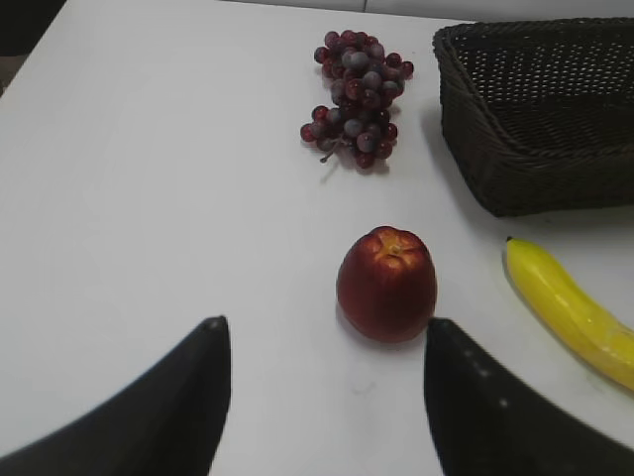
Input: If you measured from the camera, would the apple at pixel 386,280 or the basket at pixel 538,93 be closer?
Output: Should be the apple.
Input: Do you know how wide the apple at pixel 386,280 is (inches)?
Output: Approximately 2.7 in.
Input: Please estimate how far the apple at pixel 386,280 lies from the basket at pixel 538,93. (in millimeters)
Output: Somewhere around 330 mm.
